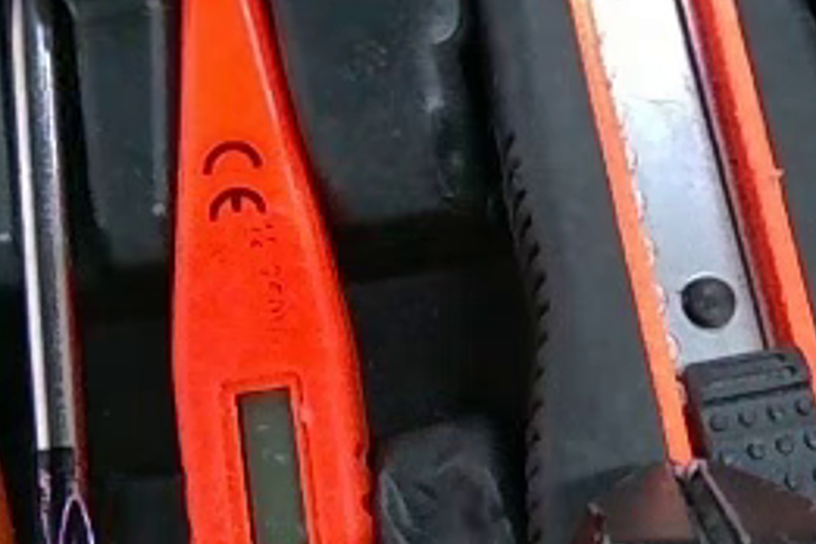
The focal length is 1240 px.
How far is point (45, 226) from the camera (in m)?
0.114
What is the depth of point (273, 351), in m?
0.111
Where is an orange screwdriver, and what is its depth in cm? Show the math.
Location: (264, 361)
Endpoints: (172, 373), (355, 353)
Size in pixels = √((355 - 172)² + (373 - 353)²) = 184 px
Real size ≈ 1.6 cm
Depth = focal length × real size / size in pixels = 1240 × 1.6 / 184 = 10.8 cm
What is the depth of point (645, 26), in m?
0.115
